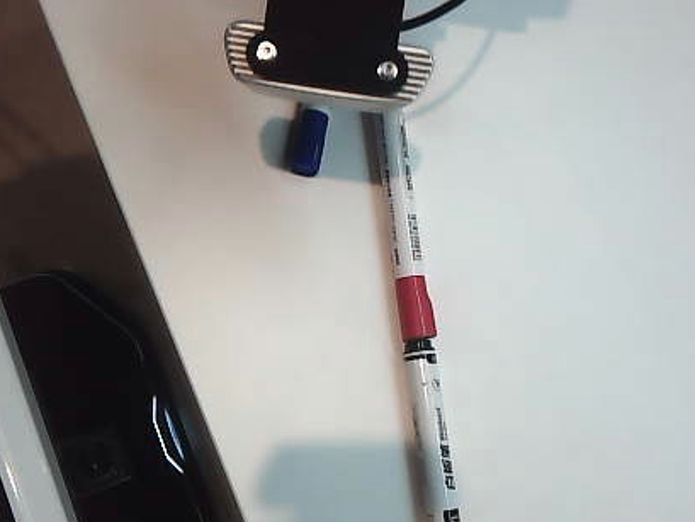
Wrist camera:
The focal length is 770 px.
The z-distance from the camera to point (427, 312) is 38.3 cm.
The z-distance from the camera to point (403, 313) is 38.4 cm.
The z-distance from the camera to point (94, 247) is 109.1 cm.
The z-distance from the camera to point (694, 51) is 43.9 cm.
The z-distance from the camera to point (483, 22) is 43.2 cm.
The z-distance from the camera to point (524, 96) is 42.5 cm.
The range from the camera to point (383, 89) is 29.6 cm.
